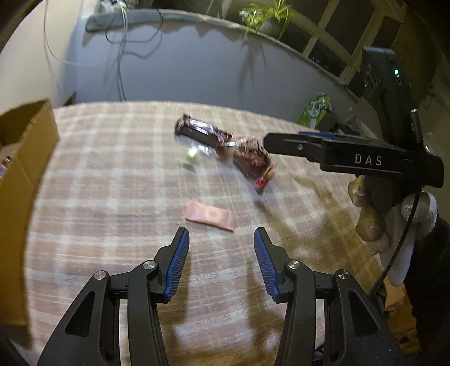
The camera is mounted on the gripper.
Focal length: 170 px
**Question:** is the thin pink snack thinner than 0.036 m across
Answer yes or no.
**Answer:** Yes.

**Question:** How long is the thin pink snack in reality? Roughly is fine.
**Answer:** About 0.05 m.

**Question:** Which sits in front relative to the camera, the green packet or the thin pink snack?
**Answer:** The thin pink snack.

